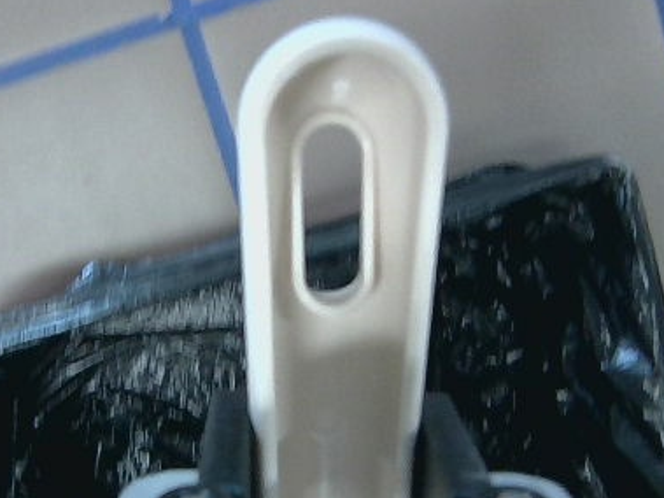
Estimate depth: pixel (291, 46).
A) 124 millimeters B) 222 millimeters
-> A
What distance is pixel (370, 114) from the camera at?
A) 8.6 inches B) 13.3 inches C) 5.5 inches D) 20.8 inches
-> C
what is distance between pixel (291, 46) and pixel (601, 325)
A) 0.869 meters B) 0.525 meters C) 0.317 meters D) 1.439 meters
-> C
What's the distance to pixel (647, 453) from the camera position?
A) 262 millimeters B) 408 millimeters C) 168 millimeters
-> B
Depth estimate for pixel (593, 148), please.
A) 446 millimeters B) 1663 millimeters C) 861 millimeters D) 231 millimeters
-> A
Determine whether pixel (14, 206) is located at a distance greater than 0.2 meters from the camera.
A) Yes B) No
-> A
